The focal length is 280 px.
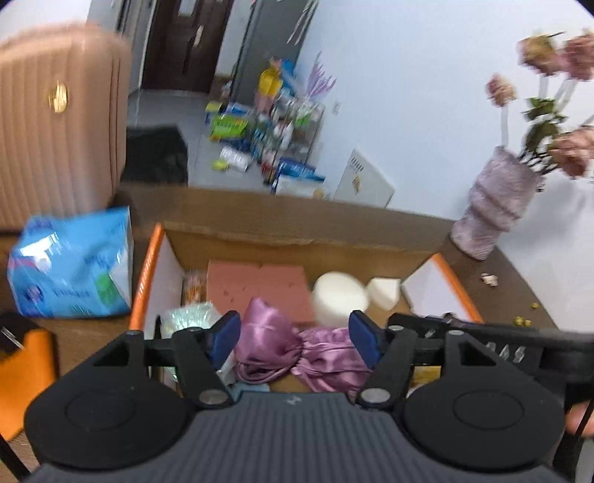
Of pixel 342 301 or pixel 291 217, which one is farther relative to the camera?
pixel 291 217

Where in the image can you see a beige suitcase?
(56, 123)

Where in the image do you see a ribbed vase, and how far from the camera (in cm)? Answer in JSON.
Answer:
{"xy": [494, 208], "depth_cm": 44.5}

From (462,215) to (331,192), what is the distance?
0.905 metres

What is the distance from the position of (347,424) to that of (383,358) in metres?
0.034

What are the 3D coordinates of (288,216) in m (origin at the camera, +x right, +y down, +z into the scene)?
(-0.012, -0.049, 0.423)

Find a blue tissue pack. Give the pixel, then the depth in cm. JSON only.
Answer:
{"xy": [71, 268], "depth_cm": 18.1}

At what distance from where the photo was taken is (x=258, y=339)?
0.189 metres

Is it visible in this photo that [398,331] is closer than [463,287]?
Yes

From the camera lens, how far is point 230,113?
2.379m

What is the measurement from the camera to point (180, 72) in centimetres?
334.9

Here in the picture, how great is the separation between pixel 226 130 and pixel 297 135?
870 millimetres

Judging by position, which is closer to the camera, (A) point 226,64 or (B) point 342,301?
(B) point 342,301

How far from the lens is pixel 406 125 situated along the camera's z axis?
3.371 feet

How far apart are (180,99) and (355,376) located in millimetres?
4186

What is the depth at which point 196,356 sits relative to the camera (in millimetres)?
78

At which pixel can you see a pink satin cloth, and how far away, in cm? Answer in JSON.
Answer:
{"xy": [286, 349], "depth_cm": 20.1}

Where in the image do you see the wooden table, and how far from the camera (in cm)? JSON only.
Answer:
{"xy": [93, 334], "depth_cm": 19.5}

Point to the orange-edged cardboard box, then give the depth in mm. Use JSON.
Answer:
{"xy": [147, 275], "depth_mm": 184}

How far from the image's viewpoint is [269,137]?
2027 millimetres

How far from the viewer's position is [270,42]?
210.7 centimetres

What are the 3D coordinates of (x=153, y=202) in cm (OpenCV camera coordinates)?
(-20.3, -6.5, 35.5)

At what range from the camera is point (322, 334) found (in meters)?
0.224
